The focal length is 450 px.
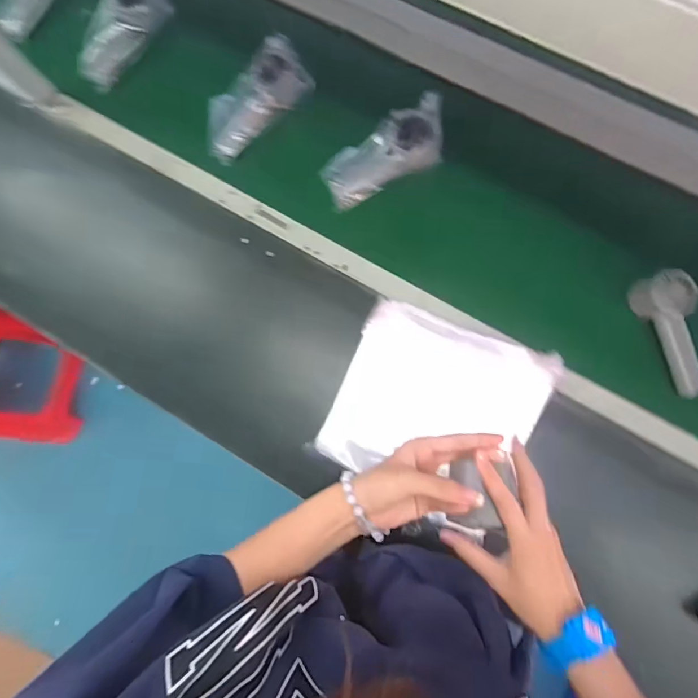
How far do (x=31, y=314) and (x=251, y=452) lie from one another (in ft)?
1.587

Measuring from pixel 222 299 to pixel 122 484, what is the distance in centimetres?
89.7

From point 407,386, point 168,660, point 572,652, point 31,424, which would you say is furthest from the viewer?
point 31,424

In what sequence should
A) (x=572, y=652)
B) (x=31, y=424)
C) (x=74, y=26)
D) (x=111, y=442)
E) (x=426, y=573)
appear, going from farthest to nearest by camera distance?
(x=111, y=442)
(x=31, y=424)
(x=74, y=26)
(x=426, y=573)
(x=572, y=652)

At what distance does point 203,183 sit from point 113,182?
0.195 m

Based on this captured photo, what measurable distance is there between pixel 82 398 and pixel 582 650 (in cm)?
135.4

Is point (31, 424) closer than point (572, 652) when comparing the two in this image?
No

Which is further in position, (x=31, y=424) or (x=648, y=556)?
(x=31, y=424)

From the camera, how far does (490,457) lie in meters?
0.403

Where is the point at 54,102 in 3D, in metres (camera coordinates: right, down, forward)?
(-0.460, -0.385, 0.707)

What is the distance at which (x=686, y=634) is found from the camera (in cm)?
60.0

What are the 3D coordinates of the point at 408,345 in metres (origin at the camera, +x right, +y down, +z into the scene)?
(0.080, -0.005, 0.606)

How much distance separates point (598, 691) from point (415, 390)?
13.81 inches

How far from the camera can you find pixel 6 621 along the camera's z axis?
4.342 ft

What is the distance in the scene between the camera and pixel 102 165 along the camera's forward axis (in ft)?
2.487

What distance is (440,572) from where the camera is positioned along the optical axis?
504mm

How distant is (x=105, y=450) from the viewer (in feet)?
4.632

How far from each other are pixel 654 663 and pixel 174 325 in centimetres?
94.1

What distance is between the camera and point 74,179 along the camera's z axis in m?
0.752

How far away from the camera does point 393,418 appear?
619mm

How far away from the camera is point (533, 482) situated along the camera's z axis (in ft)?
1.334

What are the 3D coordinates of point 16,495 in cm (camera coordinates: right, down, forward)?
(-97.3, 42.8, 132.6)
